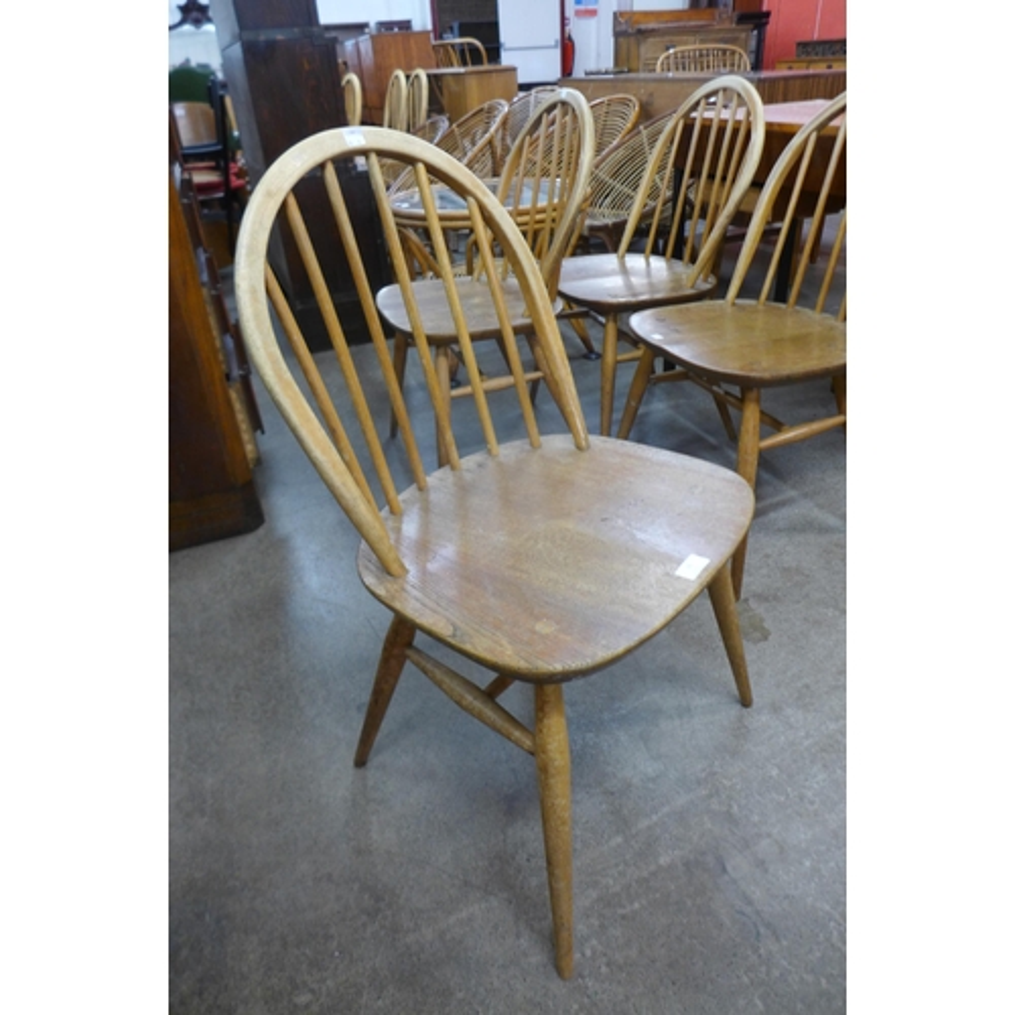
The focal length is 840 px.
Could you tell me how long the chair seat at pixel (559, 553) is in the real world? About 426 millimetres.
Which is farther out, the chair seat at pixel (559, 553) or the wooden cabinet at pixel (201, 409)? The wooden cabinet is the farther one.
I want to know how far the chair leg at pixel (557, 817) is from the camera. 871 millimetres from the camera.
